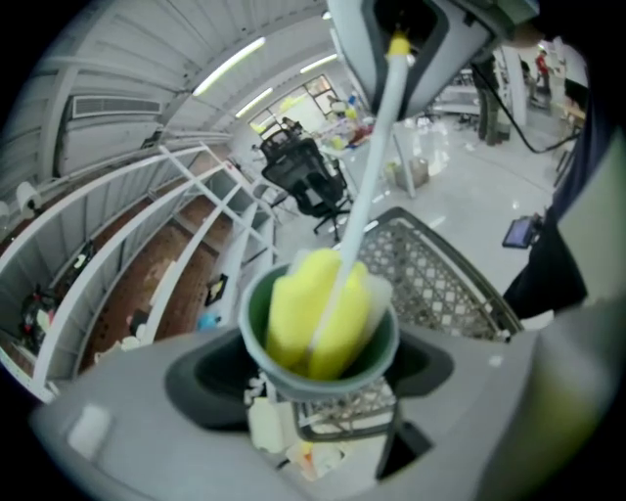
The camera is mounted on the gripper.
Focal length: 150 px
> Range to point column 290, row 143?
Around 0.92 meters.
> Need depth of point column 245, row 322 from the camera.
Roughly 0.06 meters.
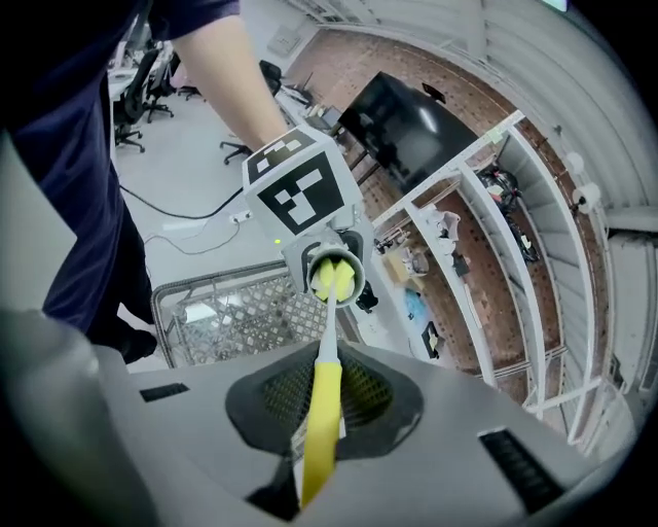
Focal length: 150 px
> Range to point column 292, row 245?
Around 0.17 meters.
> Need depth of point column 341, row 177 from the camera.
Roughly 0.10 meters.
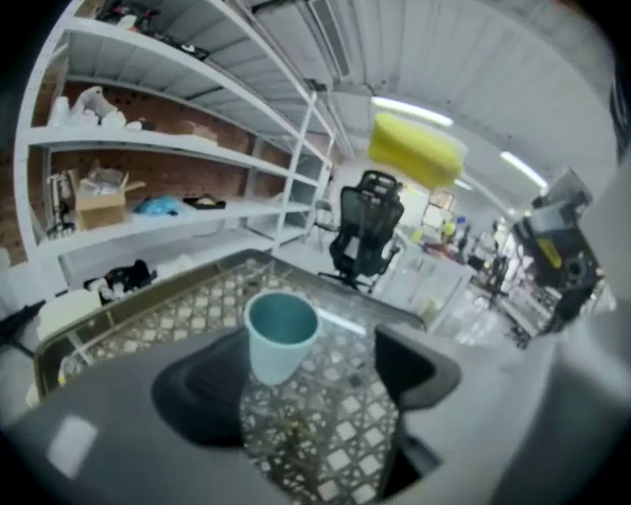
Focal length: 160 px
> Range to the cup at column 282, row 335?
Around 0.21 meters.
> Need depth of point column 420, row 311 from the camera.
Roughly 1.48 meters.
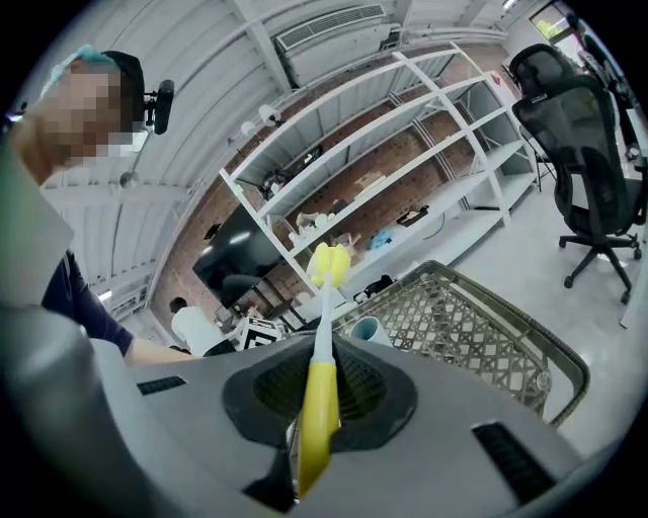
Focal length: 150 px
> Range to point column 220, row 232?
Around 1.40 meters.
> Need depth of point column 347, row 245 from the camera.
Roughly 1.29 meters.
